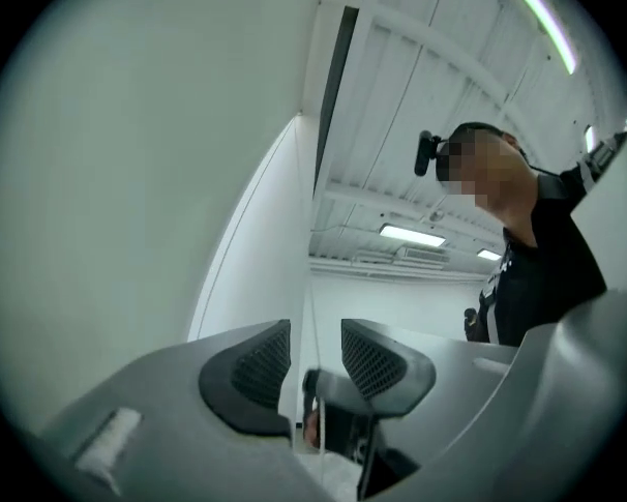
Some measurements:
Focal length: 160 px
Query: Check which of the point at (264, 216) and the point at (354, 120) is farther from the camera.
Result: Looks like the point at (354, 120).
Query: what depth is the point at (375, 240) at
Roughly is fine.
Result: I'd say 8 ft.
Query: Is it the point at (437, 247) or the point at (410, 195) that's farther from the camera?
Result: The point at (437, 247).
